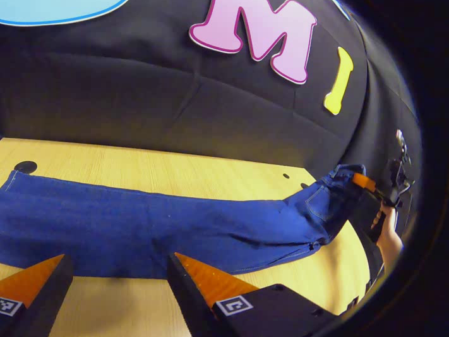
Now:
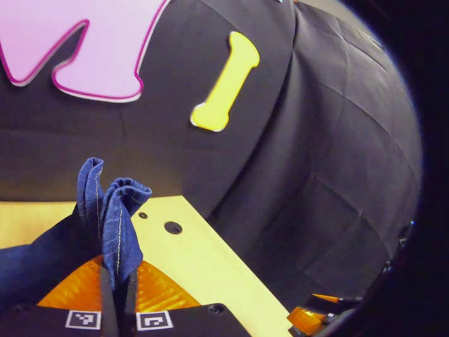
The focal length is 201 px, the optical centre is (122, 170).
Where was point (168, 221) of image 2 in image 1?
[302, 183]
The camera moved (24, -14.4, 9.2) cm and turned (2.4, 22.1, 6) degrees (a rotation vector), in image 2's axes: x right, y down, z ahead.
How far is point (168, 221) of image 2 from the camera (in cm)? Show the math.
Match in image 1: (302, 183)
Lens distortion: too large to triangulate
Estimated depth: about 56.4 cm
